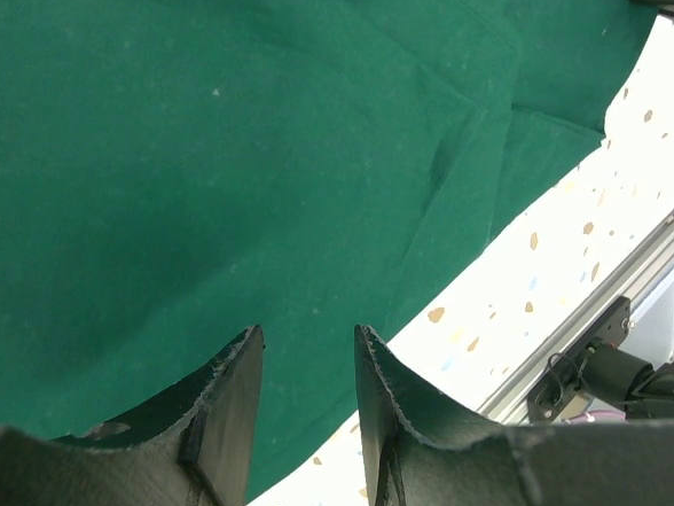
farther from lens, the point at (x=213, y=452) or the point at (x=469, y=358): point at (x=469, y=358)
estimated depth of the point at (x=656, y=230) (m): 0.582
the point at (x=617, y=278) vs the point at (x=545, y=205) closest: point at (x=545, y=205)
